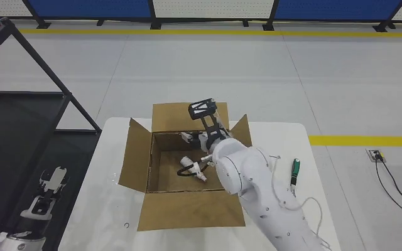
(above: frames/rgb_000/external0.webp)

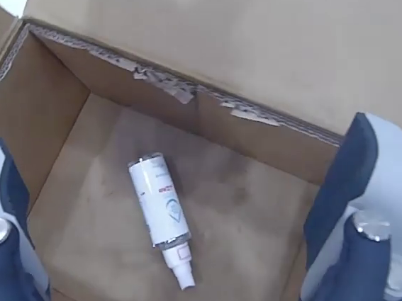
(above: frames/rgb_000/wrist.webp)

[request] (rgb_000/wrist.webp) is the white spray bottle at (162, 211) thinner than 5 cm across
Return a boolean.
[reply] True
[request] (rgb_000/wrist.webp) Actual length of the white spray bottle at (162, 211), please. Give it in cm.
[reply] I'd guess 13.5 cm.
